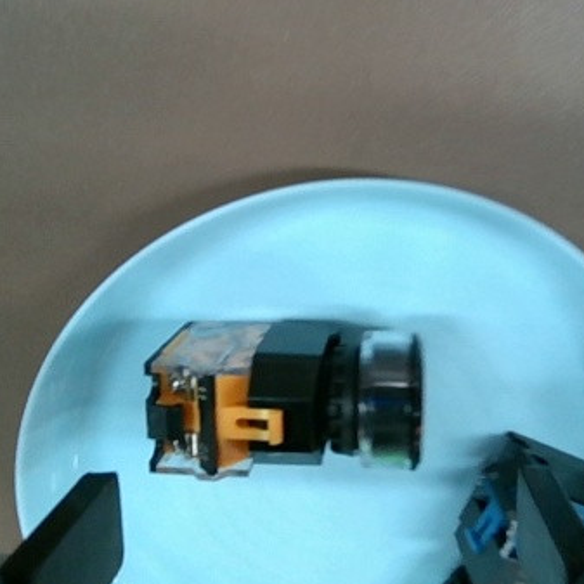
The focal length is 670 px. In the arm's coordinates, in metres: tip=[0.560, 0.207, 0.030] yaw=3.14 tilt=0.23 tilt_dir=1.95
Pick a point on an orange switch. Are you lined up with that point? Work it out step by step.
Orange switch: pixel (281, 395)
Spot straight below the gripper: (323, 470)
Gap right in the picture ≈ -0.009 m
Gap up in the picture ≈ 0.024 m
Picture right, in the arm's axes = (cos(yaw), sin(yaw)) = (cos(3.14), sin(3.14)) = (-1.000, 0.002)
Picture up, in the arm's axes = (-sin(yaw), cos(yaw)) = (-0.002, -1.000)
Move = gap right · picture right + gap up · picture up = -0.009 · (-1.000, 0.002) + 0.024 · (-0.002, -1.000) = (0.009, -0.024) m
New position = tip + move = (0.560, 0.207) + (0.009, -0.024) = (0.569, 0.183) m
Distance to move = √(0.009² + (-0.024)²) = 0.026 m
Lined up (within 0.02 m)? 0.026 ≥ 0.02, so no
